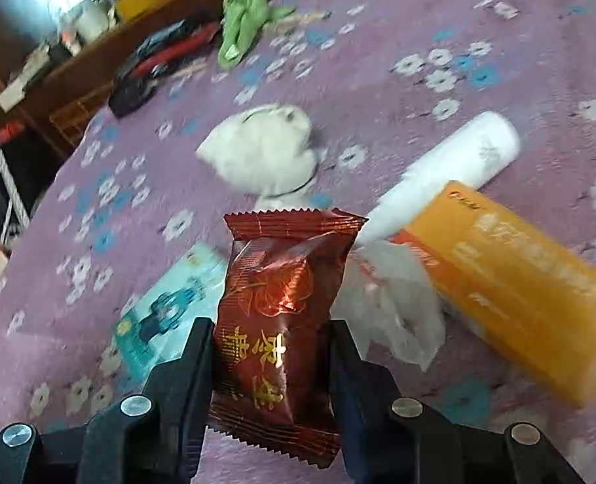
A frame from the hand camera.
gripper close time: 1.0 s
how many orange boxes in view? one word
one

From this vantage point, how far off is the purple flowered tablecloth @ (569, 89)?
19.9cm

Find the distance between the dark red snack wrapper @ (281, 331) and the camera.
10.0cm

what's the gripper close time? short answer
1.0 s

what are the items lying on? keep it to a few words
purple cloth with flower pattern

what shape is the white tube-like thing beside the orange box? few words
long cylinder

how far between pixel (396, 169) and the purple flowered tablecloth @ (569, 89)
13.1cm

Between pixel (86, 24) and the green cloth @ (245, 17), what's the distance?
64.5cm

